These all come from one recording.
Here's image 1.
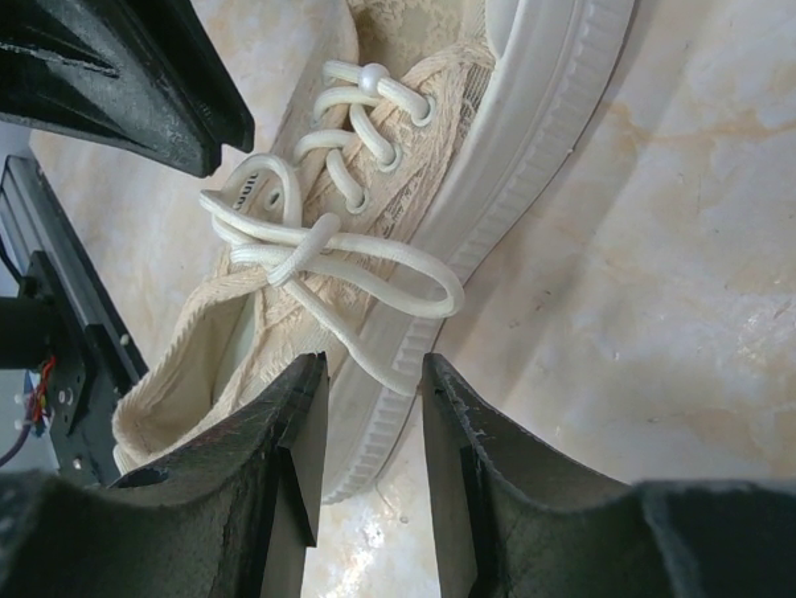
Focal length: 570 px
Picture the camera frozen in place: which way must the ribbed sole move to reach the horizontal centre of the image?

Left

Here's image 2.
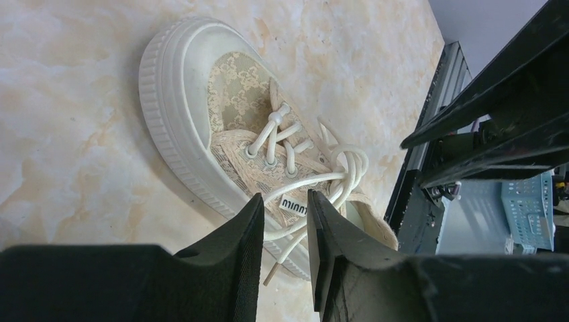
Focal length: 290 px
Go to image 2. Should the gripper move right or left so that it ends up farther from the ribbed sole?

Right

